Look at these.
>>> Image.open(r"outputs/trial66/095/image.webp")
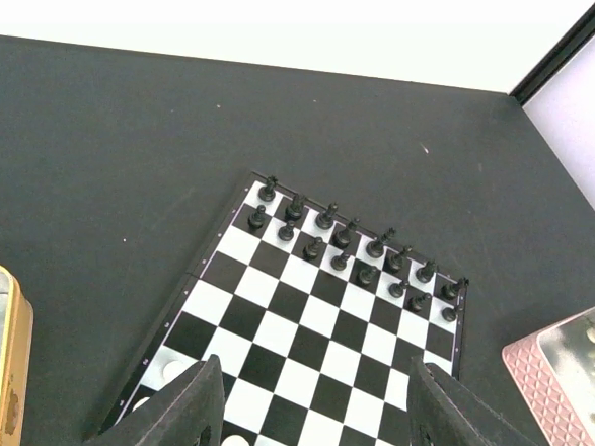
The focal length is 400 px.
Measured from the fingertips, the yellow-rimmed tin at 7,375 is 23.3 cm away.
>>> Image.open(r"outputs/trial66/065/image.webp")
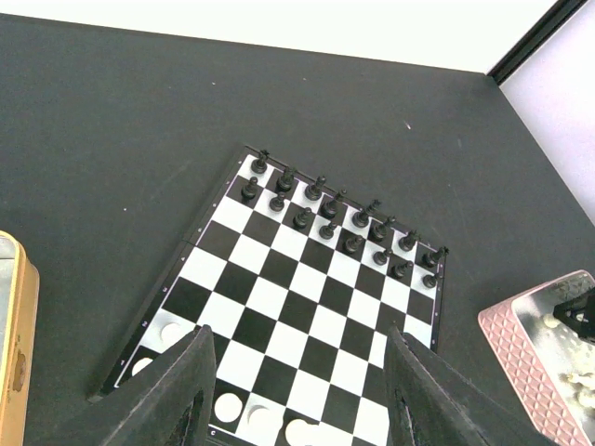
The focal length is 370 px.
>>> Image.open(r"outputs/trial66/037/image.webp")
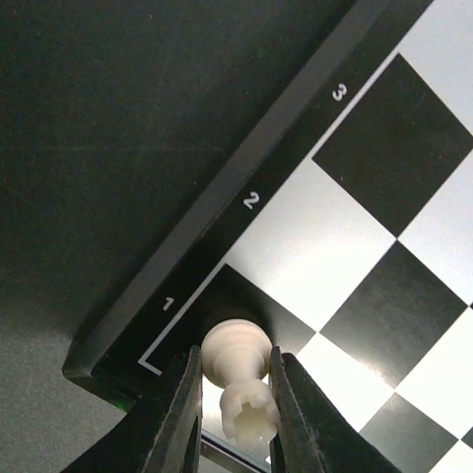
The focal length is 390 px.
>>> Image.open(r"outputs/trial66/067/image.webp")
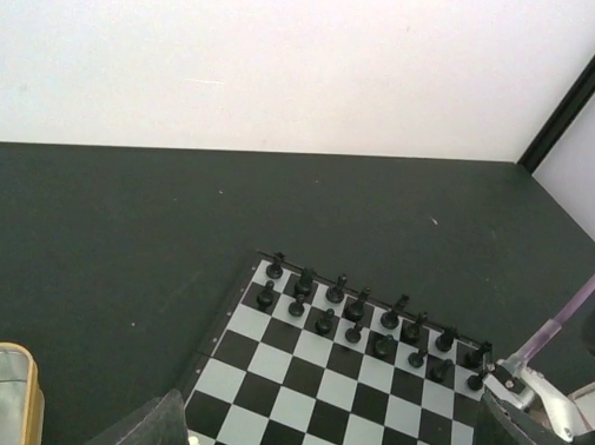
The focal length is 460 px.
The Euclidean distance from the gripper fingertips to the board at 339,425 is 30.1 cm.
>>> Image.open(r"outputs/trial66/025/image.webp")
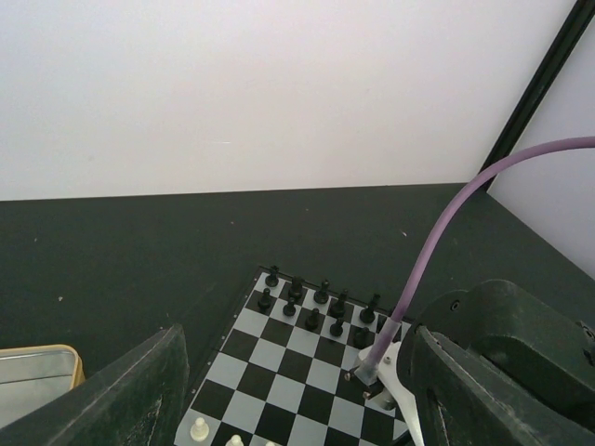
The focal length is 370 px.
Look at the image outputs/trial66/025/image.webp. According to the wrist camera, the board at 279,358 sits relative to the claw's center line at 22.4 cm down.
